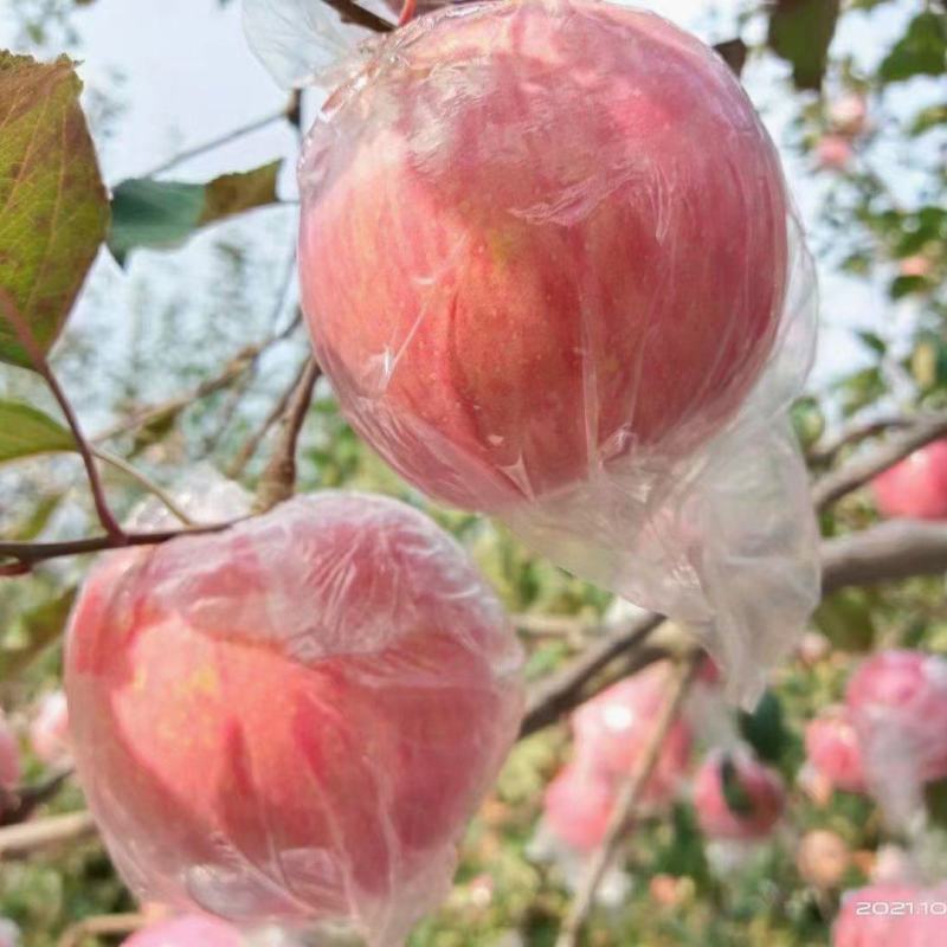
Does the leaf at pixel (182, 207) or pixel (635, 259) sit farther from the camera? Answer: The leaf at pixel (182, 207)
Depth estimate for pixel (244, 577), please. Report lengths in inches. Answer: Approximately 19.4 in
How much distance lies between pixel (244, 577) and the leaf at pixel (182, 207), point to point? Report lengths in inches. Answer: Approximately 4.2 in
